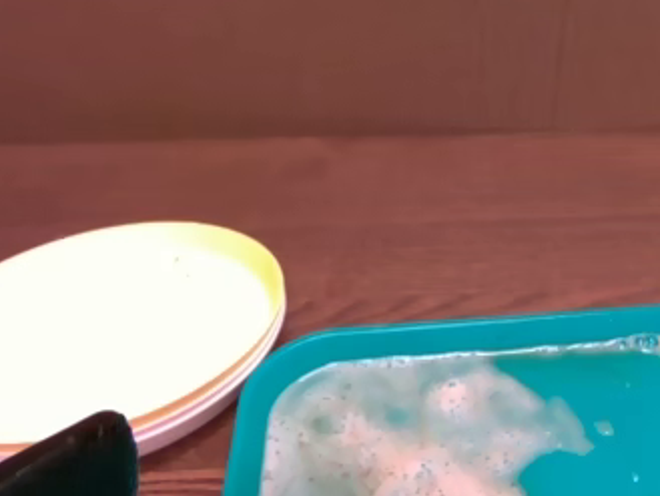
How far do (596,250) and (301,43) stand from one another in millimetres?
322

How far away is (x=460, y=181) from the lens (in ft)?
1.753

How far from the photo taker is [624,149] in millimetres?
559

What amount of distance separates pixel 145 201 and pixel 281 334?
8.28 inches

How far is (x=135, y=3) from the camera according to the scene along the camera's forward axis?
59.1cm

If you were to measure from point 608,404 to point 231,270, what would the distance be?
23.5 cm

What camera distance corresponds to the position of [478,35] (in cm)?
56.2

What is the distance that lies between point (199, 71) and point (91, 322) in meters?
0.297

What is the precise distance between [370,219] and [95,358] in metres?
0.207

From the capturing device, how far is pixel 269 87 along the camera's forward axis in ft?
2.030

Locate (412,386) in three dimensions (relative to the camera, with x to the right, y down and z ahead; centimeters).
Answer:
(4.3, 7.1, 33.6)

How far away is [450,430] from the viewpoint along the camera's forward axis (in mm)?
309

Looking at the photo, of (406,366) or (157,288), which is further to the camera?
(157,288)

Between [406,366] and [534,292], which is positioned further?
[534,292]

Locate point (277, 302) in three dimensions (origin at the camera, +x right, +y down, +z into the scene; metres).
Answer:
(-0.027, 0.029, 0.373)

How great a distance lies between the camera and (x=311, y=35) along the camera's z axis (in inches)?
23.01

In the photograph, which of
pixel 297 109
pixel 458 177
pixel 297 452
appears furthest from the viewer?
pixel 297 109

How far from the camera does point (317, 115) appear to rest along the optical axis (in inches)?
24.73

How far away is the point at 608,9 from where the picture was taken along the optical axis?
0.535m

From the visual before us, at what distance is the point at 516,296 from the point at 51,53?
0.476 metres

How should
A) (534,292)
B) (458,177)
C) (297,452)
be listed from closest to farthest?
(297,452), (534,292), (458,177)

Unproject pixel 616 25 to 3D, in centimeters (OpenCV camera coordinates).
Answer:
(25.6, -20.1, 54.2)

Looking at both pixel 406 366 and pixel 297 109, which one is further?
pixel 297 109
